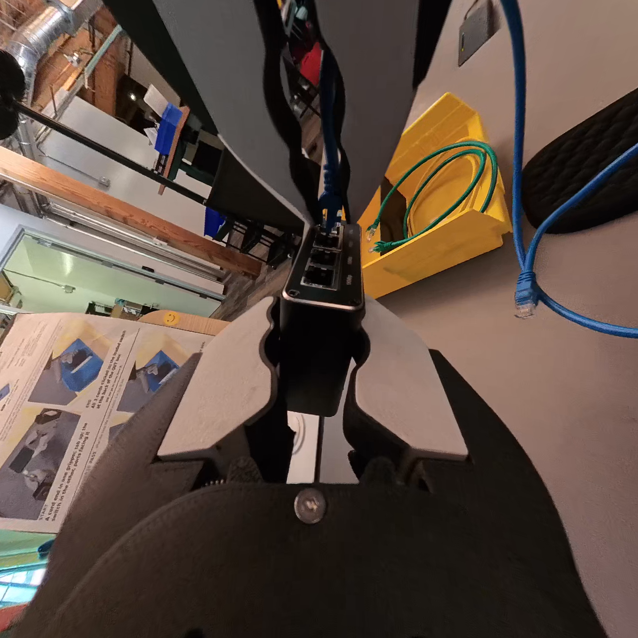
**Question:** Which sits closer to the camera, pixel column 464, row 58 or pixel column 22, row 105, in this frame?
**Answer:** It's pixel column 464, row 58.

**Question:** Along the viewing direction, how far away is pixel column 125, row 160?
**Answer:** Its depth is about 63.1 inches.

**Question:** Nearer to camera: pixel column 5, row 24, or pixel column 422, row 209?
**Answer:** Pixel column 422, row 209, by the look of it.

